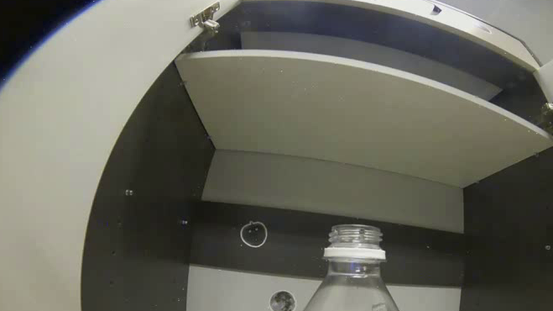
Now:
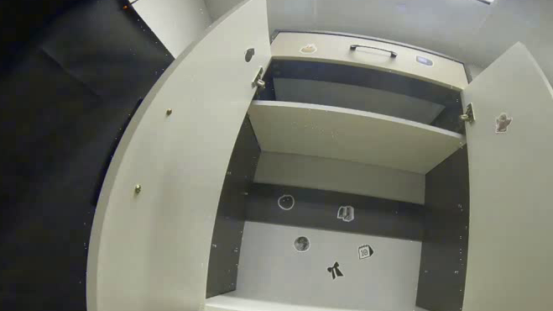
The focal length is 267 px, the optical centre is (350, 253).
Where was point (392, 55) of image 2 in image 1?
[435, 8]
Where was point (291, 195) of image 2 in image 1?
[262, 222]
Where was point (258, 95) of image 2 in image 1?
[203, 42]
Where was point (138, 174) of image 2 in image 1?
out of view
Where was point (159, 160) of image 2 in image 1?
out of view
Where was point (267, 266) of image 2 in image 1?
out of view
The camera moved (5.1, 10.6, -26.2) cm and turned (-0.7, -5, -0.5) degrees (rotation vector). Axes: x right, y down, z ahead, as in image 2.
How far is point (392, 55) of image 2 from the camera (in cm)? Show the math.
Match in image 1: (435, 8)
Lens distortion: too large to triangulate
Depth by eye ≈ 47.3 cm
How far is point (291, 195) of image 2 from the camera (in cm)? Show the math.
Match in image 1: (262, 222)
Lens distortion: too large to triangulate
Depth by eye ≈ 65.4 cm
